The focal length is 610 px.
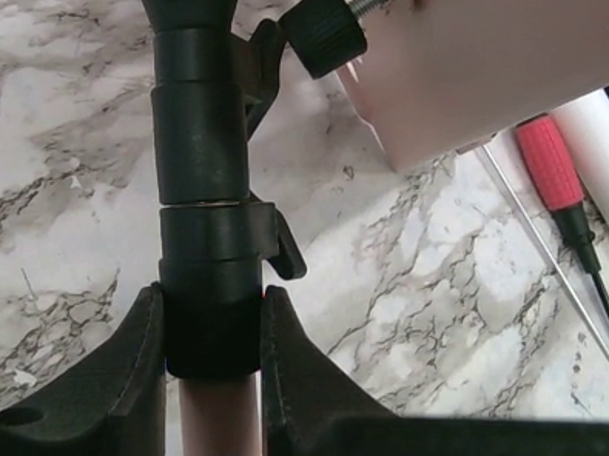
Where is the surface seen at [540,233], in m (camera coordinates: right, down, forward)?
(0.137, 0.003, 0.366)

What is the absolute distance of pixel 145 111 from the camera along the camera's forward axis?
28.3cm

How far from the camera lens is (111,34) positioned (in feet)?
0.935

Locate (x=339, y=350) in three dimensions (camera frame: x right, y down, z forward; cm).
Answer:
(1.6, 5.9, 29.5)

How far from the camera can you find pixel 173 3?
0.398 ft

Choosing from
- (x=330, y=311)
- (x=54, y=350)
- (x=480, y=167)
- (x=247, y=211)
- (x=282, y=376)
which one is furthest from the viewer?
(x=480, y=167)

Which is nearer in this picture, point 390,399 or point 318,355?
point 318,355

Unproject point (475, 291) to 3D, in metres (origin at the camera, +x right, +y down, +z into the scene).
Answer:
(0.092, 0.035, 0.337)

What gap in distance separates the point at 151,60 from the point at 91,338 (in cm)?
13.6

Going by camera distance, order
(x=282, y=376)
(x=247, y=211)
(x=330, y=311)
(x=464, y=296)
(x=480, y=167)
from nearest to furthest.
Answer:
(x=282, y=376)
(x=247, y=211)
(x=330, y=311)
(x=464, y=296)
(x=480, y=167)

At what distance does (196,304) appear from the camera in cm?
13.1

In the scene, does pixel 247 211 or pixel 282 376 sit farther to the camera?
pixel 247 211

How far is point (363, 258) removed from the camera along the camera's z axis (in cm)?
31.3

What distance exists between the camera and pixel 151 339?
0.108m

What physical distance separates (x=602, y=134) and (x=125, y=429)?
35.1 cm

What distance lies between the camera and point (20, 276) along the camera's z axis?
0.793 feet

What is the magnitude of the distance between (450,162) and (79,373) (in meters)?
0.294

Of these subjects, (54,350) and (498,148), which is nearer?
(54,350)

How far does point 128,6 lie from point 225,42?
7.62 inches

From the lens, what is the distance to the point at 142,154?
277 millimetres

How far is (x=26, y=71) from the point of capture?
0.865 feet

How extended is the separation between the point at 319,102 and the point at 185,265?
21.2cm
